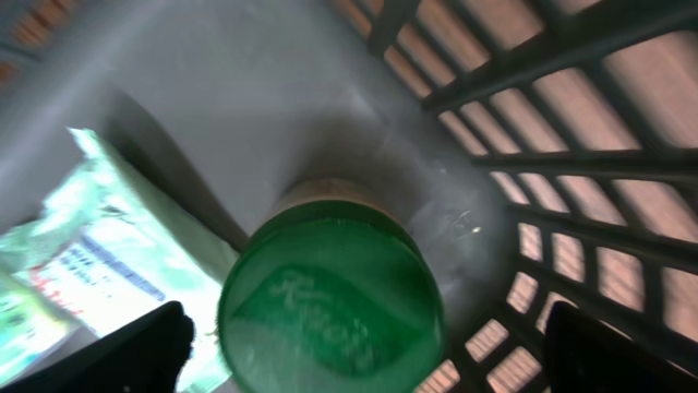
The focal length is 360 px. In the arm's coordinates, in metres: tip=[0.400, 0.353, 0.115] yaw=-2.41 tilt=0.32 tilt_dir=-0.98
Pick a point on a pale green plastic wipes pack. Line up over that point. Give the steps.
Pale green plastic wipes pack: at (115, 254)
Where the gripper would land: (346, 314)
Gap right in the image ≈ -0.098 m
Gap up in the image ≈ 0.000 m
Image right, in the arm's axes = (cos(yaw), sin(yaw)) = (cos(-2.41), sin(-2.41)) = (-0.744, -0.668)
Image up, in the arm's axes = (-sin(yaw), cos(yaw)) = (0.668, -0.744)
Move = gap right × image right + gap up × image up = -0.098 × (-0.744, -0.668) + 0.000 × (0.668, -0.744) = (0.073, 0.065) m
Target = tip + move = (0.400, 0.353) + (0.073, 0.065) = (0.473, 0.418) m
Distance to move = √(0.073² + 0.065²) = 0.098 m
Lined up before moving (within 0.02 m)? 0.098 ≥ 0.02, so no
